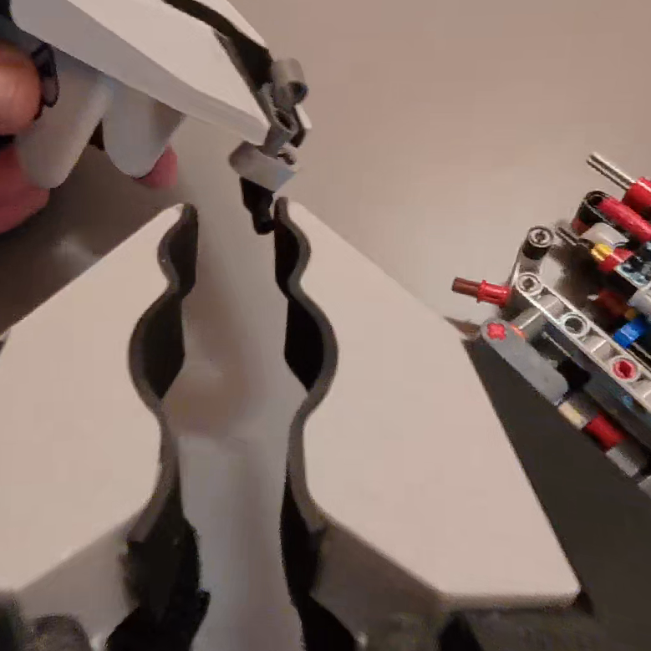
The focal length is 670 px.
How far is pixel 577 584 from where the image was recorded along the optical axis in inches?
2.77

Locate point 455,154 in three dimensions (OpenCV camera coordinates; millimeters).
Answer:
(45, -64, 250)

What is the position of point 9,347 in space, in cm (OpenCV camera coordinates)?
(-4.3, 0.3, 8.7)

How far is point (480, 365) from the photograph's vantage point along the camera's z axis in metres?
0.094

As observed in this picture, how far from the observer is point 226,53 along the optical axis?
0.139m

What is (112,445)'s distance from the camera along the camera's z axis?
3.00 inches

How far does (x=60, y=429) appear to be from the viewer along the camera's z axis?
7.7cm

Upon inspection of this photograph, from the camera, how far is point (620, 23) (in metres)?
0.267

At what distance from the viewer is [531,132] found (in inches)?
9.88

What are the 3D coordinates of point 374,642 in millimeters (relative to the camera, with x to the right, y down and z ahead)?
(4, 27, 63)

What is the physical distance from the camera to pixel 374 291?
106mm

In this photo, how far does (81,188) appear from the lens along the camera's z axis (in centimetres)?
25.4
